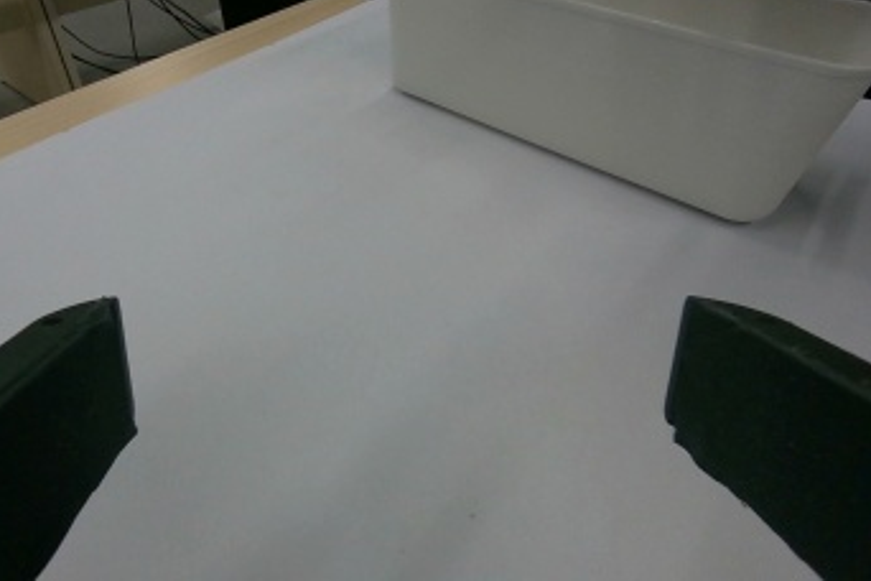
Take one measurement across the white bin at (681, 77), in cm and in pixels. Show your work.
True span ≈ 25.7 cm
Edges: (392, 41), (841, 118)
Apparent span = √((841 - 392)² + (118 - 41)²) = 456 px
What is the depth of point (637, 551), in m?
0.189
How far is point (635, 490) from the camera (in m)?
0.205
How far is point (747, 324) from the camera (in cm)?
7.3
